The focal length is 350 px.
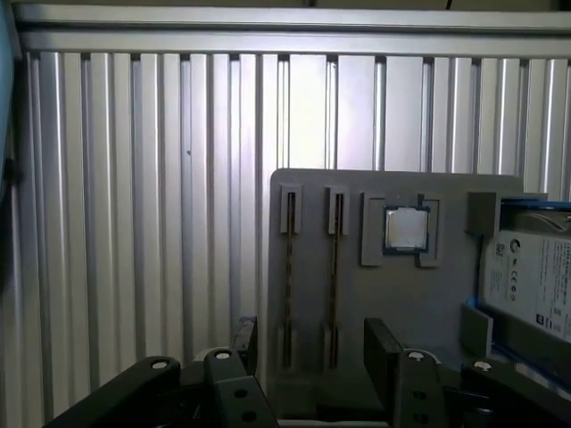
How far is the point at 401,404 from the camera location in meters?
0.081

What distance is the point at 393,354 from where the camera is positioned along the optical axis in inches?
4.43

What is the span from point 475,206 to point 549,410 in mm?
216

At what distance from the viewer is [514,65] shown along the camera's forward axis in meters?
0.284

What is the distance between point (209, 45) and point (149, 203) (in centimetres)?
13.7

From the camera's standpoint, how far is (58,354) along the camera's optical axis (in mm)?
294

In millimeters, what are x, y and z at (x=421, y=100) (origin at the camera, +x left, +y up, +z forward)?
(-110, 96, 285)

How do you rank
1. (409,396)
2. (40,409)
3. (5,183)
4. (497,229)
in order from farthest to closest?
1. (40,409)
2. (5,183)
3. (497,229)
4. (409,396)

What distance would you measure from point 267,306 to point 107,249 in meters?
0.140

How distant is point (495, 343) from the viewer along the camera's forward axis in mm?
259

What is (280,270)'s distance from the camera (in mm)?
285

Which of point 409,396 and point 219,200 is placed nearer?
point 409,396

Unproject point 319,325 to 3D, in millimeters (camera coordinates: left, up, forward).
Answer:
(-28, -88, 287)

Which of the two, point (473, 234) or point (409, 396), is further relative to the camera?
point (473, 234)

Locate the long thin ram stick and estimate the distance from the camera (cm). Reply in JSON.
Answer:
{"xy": [290, 259], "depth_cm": 28.2}

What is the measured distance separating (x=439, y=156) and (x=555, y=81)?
4.49 inches

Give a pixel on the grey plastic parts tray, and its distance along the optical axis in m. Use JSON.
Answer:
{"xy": [428, 304], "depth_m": 0.288}

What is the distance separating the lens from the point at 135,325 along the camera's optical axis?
0.294 m

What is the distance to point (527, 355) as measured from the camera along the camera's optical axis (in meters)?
0.229
